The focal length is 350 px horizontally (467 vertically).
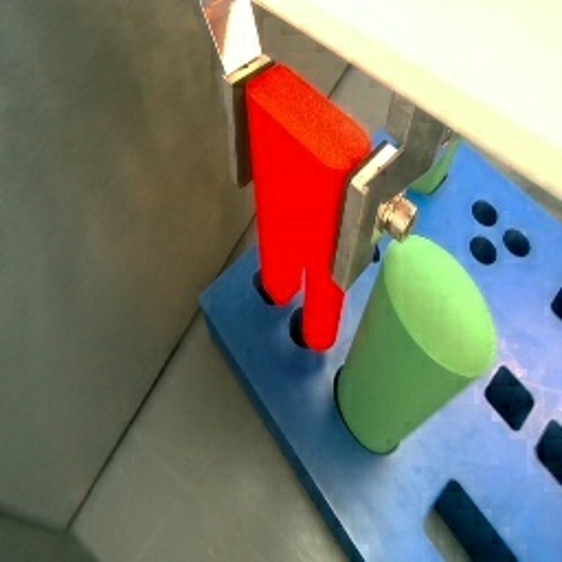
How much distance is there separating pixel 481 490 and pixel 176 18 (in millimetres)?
305

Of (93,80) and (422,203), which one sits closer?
(93,80)

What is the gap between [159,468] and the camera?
0.233m

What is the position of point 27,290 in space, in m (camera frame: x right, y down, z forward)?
(-0.144, 0.003, 0.199)

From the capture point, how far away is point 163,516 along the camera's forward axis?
0.221 meters

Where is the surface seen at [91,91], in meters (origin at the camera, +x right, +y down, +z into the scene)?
(-0.118, -0.093, 0.219)

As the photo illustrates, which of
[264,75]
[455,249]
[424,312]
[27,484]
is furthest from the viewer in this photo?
[455,249]

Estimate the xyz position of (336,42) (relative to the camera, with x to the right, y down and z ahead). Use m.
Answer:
(0.015, -0.044, 0.083)

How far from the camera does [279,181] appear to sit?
5.51 inches

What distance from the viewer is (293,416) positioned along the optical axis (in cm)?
19.8

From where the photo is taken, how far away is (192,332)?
27.0cm

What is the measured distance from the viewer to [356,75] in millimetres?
390

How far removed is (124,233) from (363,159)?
178 mm

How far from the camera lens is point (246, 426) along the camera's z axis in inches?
9.57

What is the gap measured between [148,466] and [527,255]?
28.6 centimetres

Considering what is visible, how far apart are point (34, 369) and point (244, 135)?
164 mm

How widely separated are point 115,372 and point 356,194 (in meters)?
0.193

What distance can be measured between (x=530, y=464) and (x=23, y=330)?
0.292 metres

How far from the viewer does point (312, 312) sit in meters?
0.172

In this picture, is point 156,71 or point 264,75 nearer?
point 264,75

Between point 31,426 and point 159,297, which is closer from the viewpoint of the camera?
point 31,426

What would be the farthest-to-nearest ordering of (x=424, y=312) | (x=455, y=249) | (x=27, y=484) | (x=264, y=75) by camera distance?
(x=455, y=249) → (x=27, y=484) → (x=264, y=75) → (x=424, y=312)

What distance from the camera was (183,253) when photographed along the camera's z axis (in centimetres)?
26.1
